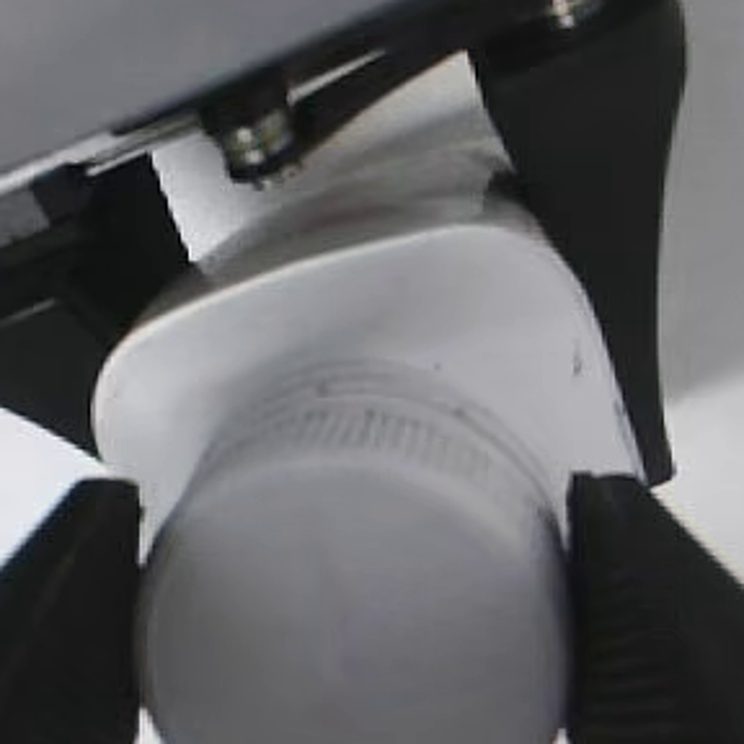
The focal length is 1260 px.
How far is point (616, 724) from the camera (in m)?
0.101
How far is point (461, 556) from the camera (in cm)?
10.2
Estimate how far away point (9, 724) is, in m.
0.080
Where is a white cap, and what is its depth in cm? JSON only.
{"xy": [355, 665], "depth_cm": 10.5}
